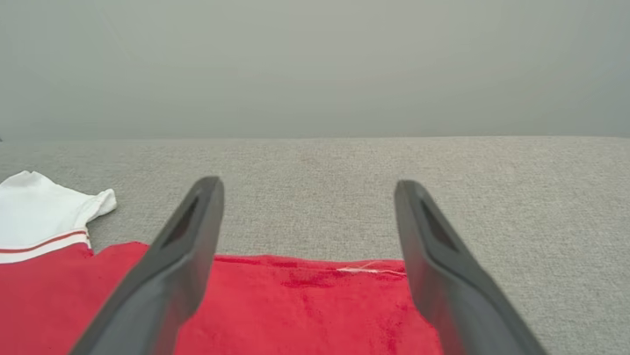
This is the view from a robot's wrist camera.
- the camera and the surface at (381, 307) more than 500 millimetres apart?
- no
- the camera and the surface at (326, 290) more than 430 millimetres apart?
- no
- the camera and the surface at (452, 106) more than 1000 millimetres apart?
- no
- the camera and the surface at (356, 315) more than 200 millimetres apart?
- yes
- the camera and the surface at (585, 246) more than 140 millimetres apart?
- yes
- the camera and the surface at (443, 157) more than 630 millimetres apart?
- no
